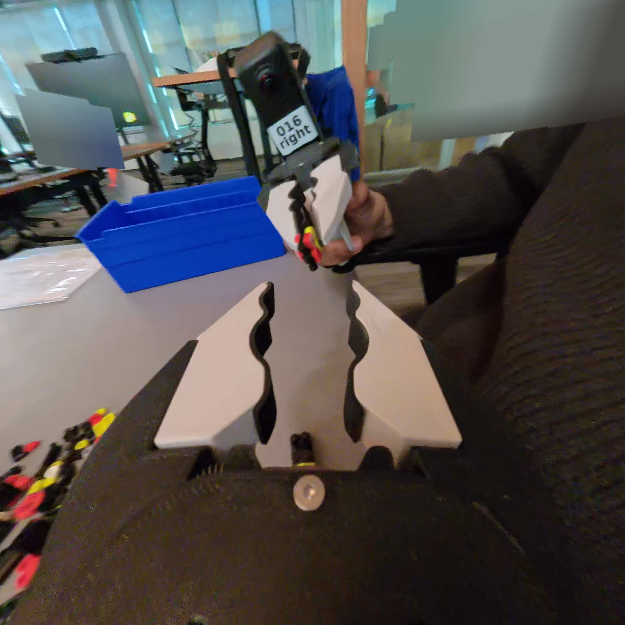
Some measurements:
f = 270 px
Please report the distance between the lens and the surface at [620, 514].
From where the picture was taken, the surface at [620, 514] is about 9.2cm away.
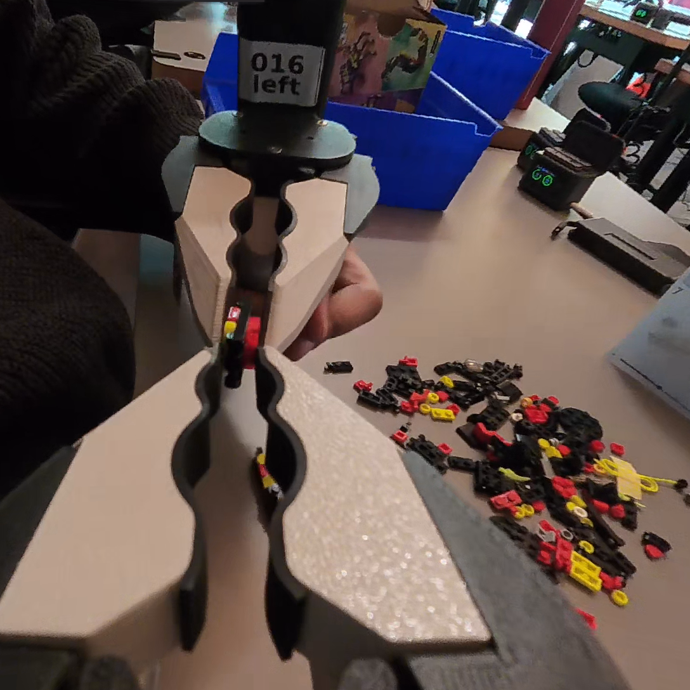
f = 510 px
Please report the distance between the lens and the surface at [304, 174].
From where the picture was taken, the surface at [304, 174] is about 23.0cm away.
